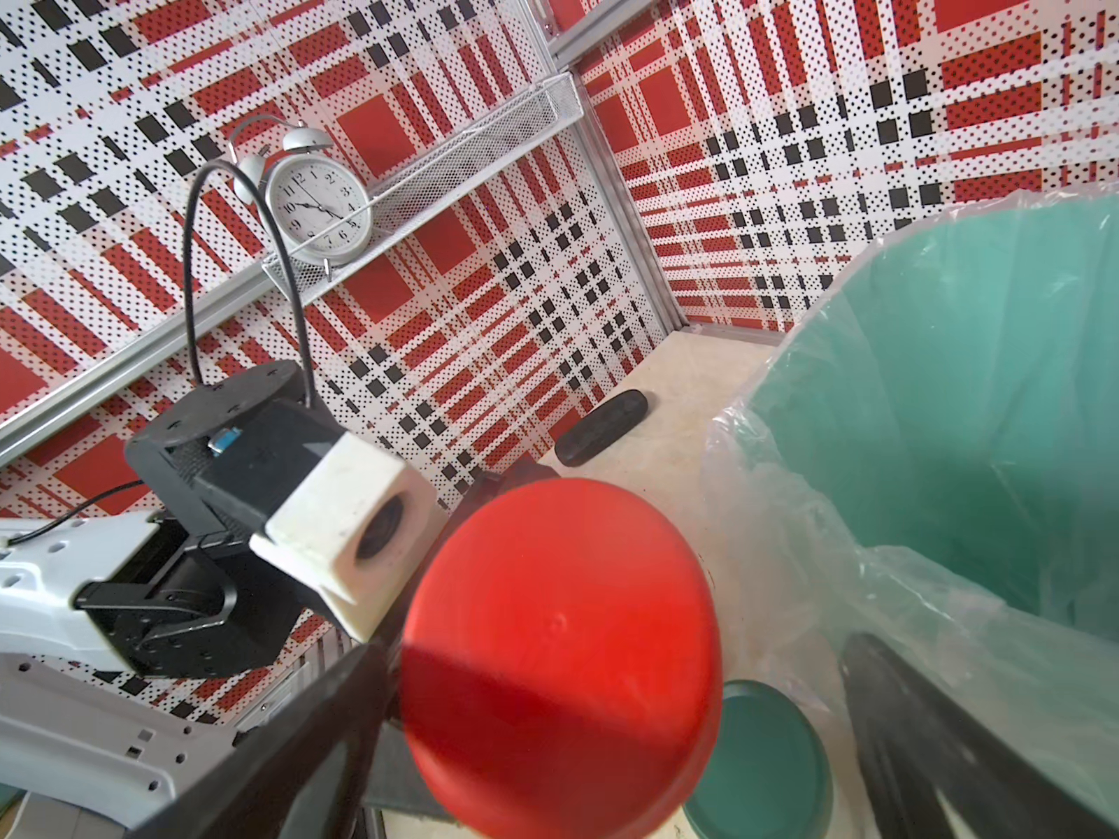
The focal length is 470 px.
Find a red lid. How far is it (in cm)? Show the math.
Position in the image: (560, 665)
Edge pixels: (401, 658), (720, 658)
Apparent span = 720 - 401 = 319 px
True span ~ 5.9 cm
Depth = focal length * true span / apparent span = 470 * 5.9 / 319 = 8.7 cm
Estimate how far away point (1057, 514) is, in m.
0.307
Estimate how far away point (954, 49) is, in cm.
39.8
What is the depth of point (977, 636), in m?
0.116
